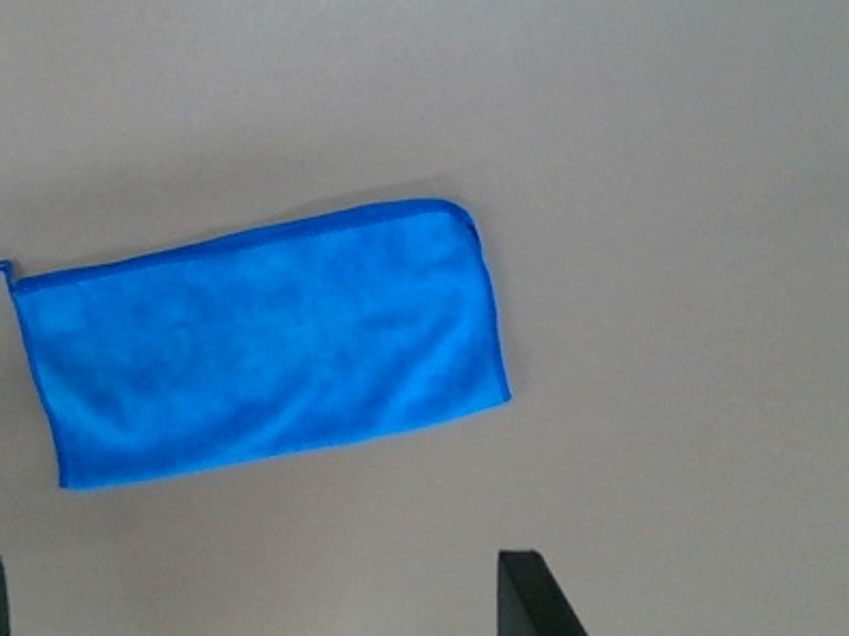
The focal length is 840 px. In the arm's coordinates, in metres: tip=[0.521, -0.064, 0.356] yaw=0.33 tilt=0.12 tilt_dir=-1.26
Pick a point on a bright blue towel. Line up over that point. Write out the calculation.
Bright blue towel: at (338, 327)
Where the gripper would land: (285, 223)
Offset right in the image ≈ 0.032 m
Offset up in the image ≈ -0.066 m
Image right, in the arm's axes = (cos(yaw), sin(yaw)) = (cos(0.33), sin(0.33)) = (0.946, 0.324)
Image up, in the arm's axes = (-sin(yaw), cos(yaw)) = (-0.324, 0.946)
Move = offset right · image right + offset up · image up = 0.032 · (0.946, 0.324) + (-0.066) · (-0.324, 0.946) = (0.052, -0.052) m
Target = tip + move = (0.521, -0.064) + (0.052, -0.052) = (0.573, -0.116) m
Length of the move = √(0.052² + (-0.052)²) = 0.074 m
Lined up to begin with (within 0.02 m)? 0.074 ≥ 0.02, so no
